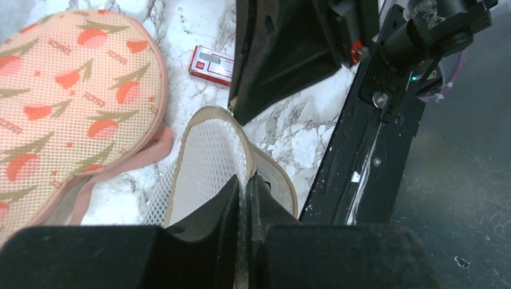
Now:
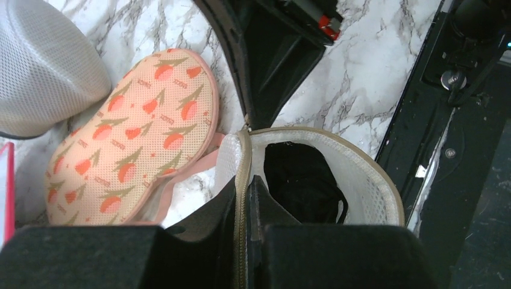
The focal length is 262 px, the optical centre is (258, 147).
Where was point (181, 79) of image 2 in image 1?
[119, 52]
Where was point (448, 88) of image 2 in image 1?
[377, 106]
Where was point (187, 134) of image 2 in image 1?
[124, 122]
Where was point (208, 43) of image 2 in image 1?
[150, 16]
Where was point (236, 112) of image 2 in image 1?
[182, 102]
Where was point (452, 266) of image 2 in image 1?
hidden
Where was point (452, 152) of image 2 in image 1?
[379, 161]
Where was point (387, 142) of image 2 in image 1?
[330, 148]
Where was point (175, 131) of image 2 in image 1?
[105, 116]
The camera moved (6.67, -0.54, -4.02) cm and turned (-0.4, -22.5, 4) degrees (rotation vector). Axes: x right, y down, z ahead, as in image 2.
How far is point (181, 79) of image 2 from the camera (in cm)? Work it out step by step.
In image 1: (119, 52)
Lens distortion: small
Corrected for the turn = (119, 52) rotated by (0.4, 22.5, -4) degrees = (227, 67)
Disparity in x = 227 − 181 = 46 px
Pixels from centre = 227 − 258 = -31 px
Depth = (focal length × move right − pixels from centre × move ahead) / disparity = (262 × 6.67 − (-31) × (-4.02)) / 46 = (1747.54 − 124.62) / 46 = 1622.92 / 46 = 35.3 cm
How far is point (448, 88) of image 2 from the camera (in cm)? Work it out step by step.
In image 1: (377, 106)
Lens distortion: small
Corrected for the turn = (377, 106) rotated by (0.4, 22.5, -4) degrees = (533, 75)
Disparity in x = 533 − 448 = 85 px
Pixels from centre = 533 − 258 = 275 px
Depth = (focal length × move right − pixels from centre × move ahead) / disparity = (262 × 6.67 − 275 × (-4.02)) / 85 = (1747.54 − (-1105.5)) / 85 = 2853.04 / 85 = 33.6 cm
